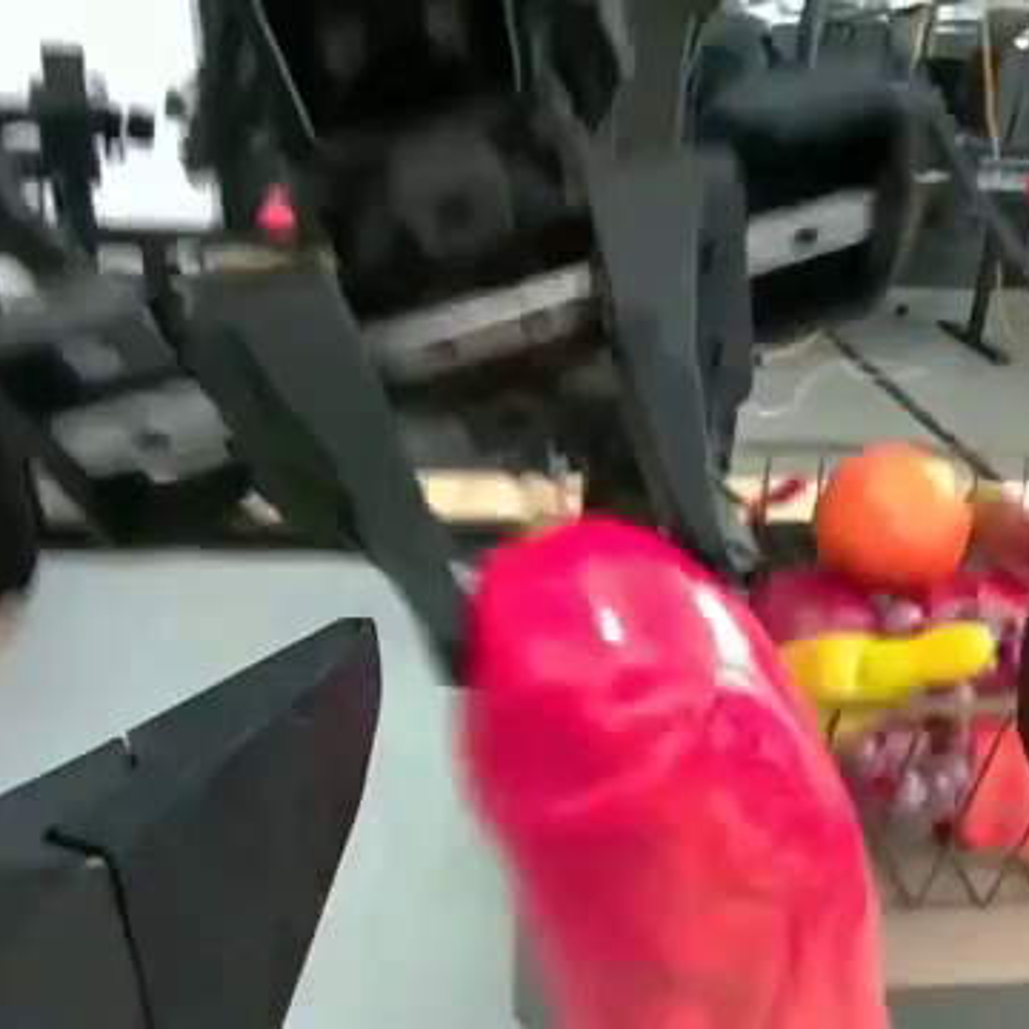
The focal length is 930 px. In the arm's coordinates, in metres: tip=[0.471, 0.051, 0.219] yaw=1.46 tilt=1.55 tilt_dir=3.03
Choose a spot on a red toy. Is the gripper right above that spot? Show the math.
Red toy: at (664, 773)
Where the gripper would land: (708, 760)
Error right in the image ≈ -0.005 m
Error up in the image ≈ -0.002 m
Image right, in the arm's axes = (cos(yaw), sin(yaw)) = (cos(1.46), sin(1.46)) = (0.111, 0.994)
Image up, in the arm's axes = (-sin(yaw), cos(yaw)) = (-0.994, 0.111)
Move = error right * image right + error up * image up = -0.005 * (0.111, 0.994) + (-0.002) * (-0.994, 0.111) = (0.001, -0.005) m
Target = tip + move = (0.471, 0.051) + (0.001, -0.005) = (0.472, 0.046) m
Length of the move = sqrt(0.001^2 + (-0.005)^2) = 0.005 m
Lined up (within 0.02 m)? 0.005 < 0.02, so yes
